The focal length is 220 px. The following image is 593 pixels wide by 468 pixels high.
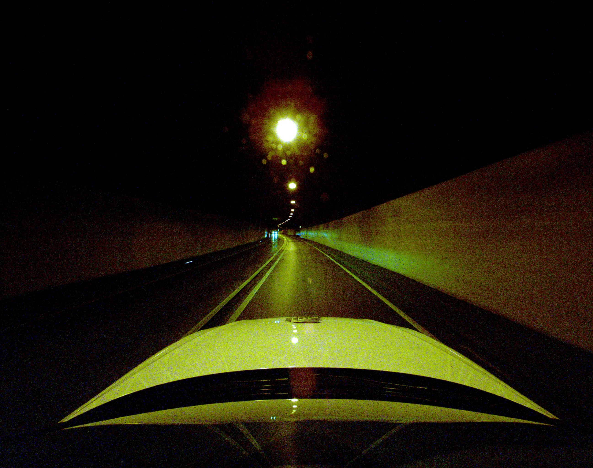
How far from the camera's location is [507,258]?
368 centimetres

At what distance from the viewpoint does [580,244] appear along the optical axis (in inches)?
107

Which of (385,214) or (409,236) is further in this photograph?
(385,214)

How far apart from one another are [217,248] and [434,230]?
14.8m

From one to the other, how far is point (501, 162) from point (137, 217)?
419 inches

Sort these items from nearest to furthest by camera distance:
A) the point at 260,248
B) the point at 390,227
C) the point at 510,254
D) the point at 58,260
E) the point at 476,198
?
the point at 510,254 < the point at 476,198 < the point at 58,260 < the point at 390,227 < the point at 260,248

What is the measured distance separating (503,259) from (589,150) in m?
1.79

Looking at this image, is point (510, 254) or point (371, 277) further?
point (371, 277)

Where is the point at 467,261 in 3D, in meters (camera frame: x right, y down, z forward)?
(3.42, 0.59, 4.55)

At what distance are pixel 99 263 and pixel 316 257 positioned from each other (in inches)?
388

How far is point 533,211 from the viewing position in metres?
3.27

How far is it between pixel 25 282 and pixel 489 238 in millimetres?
9672

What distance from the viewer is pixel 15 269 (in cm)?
477

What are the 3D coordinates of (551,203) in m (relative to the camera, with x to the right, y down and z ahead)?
(3.43, -0.39, 3.04)

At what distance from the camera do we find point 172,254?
420 inches

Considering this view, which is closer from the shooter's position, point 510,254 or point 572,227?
point 572,227

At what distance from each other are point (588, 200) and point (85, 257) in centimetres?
1028

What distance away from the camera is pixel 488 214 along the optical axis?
404 cm

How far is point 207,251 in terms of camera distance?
14.8 meters

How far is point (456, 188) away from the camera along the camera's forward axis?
488 cm

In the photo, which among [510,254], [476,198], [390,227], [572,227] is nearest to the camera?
[572,227]

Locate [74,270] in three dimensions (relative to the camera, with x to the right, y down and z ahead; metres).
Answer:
(-6.14, 1.02, 6.03)

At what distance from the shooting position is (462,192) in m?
4.70
